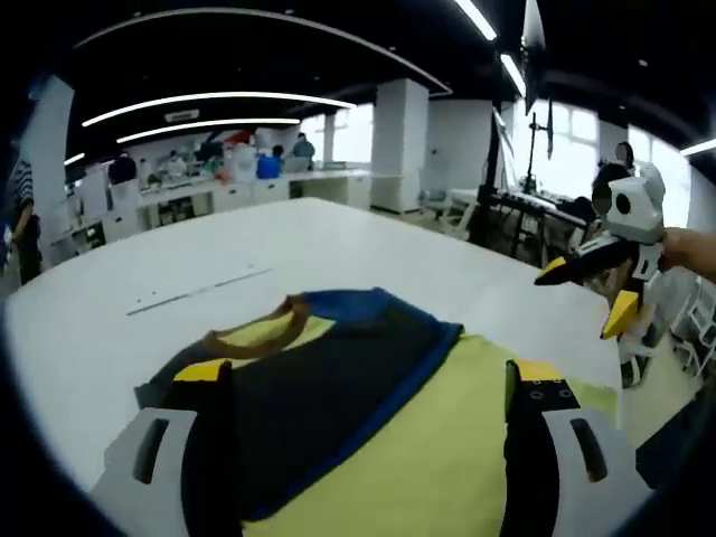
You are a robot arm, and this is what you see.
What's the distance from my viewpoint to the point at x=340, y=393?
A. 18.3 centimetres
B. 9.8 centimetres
A.
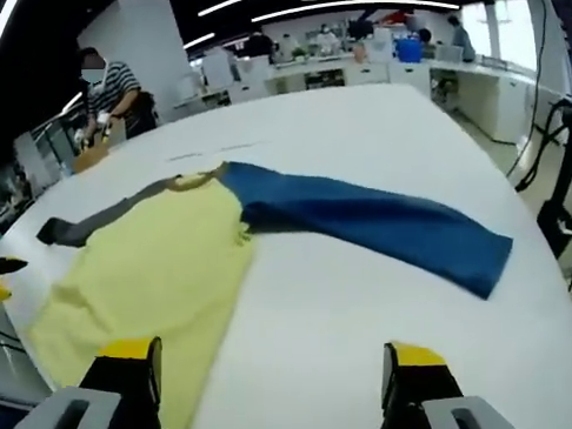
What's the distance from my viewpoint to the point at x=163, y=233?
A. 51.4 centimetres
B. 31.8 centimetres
B.
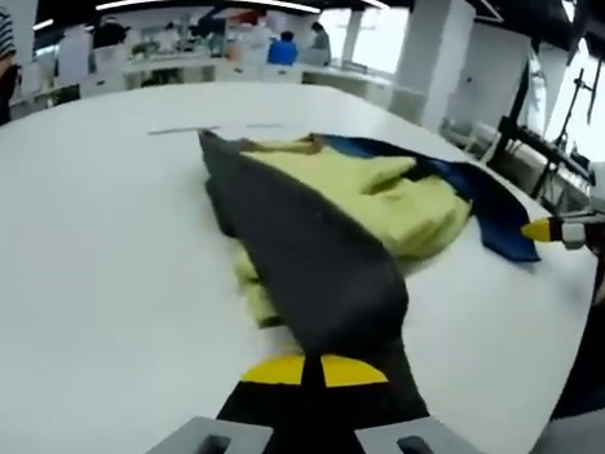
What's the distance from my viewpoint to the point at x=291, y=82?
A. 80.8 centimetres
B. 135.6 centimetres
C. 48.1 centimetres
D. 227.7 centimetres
D.
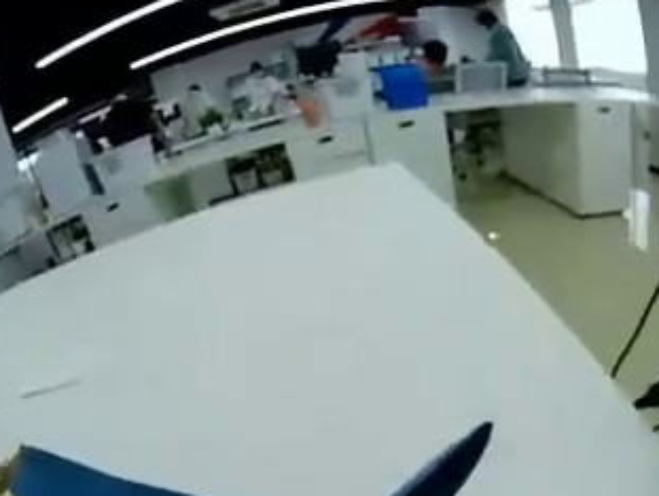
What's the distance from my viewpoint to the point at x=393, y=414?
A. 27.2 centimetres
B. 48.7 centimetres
A.
